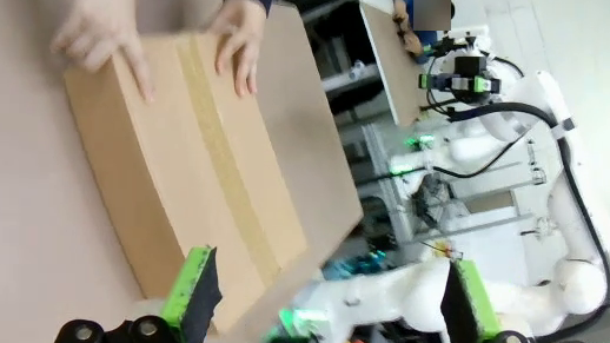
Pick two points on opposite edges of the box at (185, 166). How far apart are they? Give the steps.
True size ~ 30.5 cm
Edges: (153, 77), (239, 317)
Apparent size = sqrt((239 - 153)**2 + (317 - 77)**2) = 255 px
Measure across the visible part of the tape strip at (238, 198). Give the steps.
True size ~ 32.7 cm
Edges: (186, 51), (269, 283)
Apparent size = sqrt((269 - 186)**2 + (283 - 51)**2) = 246 px
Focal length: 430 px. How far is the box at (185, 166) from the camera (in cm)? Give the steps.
Distance from the camera = focal length * true size / apparent size = 430 * 30.5 / 255 = 51.4 cm
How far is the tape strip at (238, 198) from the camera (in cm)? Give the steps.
Distance from the camera = focal length * true size / apparent size = 430 * 32.7 / 246 = 57.2 cm
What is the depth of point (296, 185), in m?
0.898
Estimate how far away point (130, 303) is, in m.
0.481
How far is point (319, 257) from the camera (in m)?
0.911
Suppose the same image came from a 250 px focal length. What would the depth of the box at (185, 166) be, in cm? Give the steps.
Distance from the camera = focal length * true size / apparent size = 250 * 30.5 / 255 = 29.9 cm
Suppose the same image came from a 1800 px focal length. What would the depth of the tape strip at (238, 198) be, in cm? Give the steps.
Distance from the camera = focal length * true size / apparent size = 1800 * 32.7 / 246 = 239.3 cm
